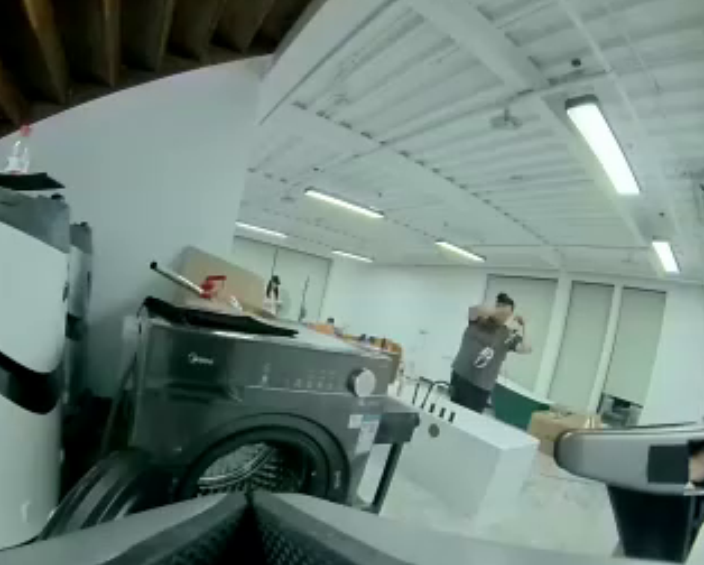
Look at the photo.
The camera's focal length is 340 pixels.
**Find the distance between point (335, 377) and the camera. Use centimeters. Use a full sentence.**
The camera is separated from point (335, 377) by 81.1 centimeters.

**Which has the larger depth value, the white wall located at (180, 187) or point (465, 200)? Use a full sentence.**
Depth comparison of the white wall located at (180, 187) and point (465, 200): the farther is point (465, 200).

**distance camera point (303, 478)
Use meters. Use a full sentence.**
The distance from the camera to point (303, 478) is 0.838 meters.

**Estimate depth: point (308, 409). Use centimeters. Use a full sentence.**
The distance from the camera to point (308, 409) is 76.5 centimeters.

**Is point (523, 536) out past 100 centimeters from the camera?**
yes

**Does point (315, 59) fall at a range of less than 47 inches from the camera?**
no

